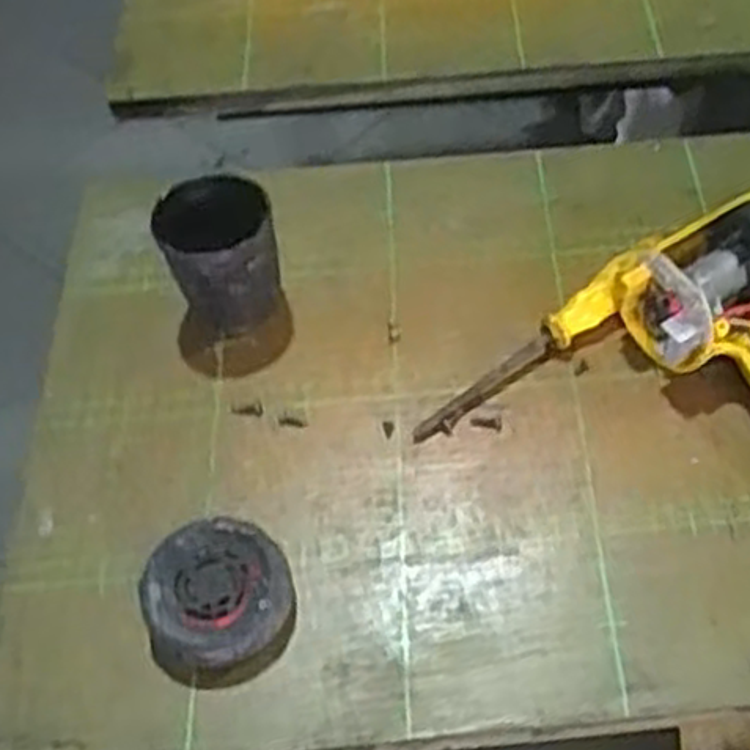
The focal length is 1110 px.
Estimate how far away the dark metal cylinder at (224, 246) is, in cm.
64.4
